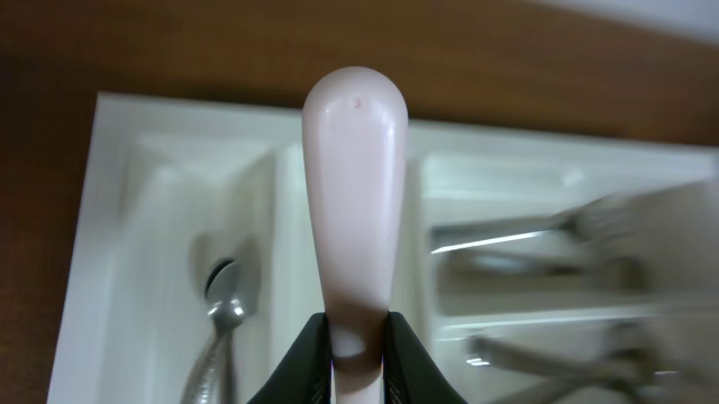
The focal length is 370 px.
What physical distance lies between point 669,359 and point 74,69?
47.3 cm

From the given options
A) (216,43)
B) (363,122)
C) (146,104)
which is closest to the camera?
(363,122)

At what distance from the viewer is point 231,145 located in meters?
0.200

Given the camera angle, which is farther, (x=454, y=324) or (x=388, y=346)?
(x=454, y=324)

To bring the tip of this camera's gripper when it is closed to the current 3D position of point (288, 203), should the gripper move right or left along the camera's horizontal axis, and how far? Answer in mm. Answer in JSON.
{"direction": "left", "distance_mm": 39}

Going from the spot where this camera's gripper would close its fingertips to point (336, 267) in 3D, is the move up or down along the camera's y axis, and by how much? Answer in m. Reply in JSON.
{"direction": "up", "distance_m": 0.018}

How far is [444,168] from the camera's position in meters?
0.241

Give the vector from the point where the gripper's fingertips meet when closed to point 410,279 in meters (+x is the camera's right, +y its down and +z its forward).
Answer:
(0.031, 0.012, 0.124)

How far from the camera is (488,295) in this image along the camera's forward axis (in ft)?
0.841

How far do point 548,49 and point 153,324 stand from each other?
40.1 centimetres

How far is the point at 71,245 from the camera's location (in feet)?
0.696

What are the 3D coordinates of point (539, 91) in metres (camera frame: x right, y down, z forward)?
(0.166, -0.103, 0.334)

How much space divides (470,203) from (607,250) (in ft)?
0.405

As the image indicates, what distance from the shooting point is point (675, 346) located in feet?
0.912

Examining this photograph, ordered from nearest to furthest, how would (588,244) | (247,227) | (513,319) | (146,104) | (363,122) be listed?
(363,122)
(146,104)
(513,319)
(247,227)
(588,244)

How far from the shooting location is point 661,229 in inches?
11.89

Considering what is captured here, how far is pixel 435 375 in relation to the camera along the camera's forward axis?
6.2 cm

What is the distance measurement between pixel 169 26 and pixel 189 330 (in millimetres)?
213

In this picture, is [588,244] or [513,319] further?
[588,244]

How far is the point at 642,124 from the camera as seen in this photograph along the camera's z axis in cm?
35.7

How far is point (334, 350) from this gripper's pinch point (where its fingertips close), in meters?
0.010

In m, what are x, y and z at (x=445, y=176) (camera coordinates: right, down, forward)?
(0.059, -0.018, 0.252)

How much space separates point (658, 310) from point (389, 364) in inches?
10.10

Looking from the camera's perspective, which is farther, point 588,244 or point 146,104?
point 588,244

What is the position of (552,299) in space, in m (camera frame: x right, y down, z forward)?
(0.133, 0.067, 0.251)

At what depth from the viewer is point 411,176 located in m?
0.223

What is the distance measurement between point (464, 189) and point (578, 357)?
151mm
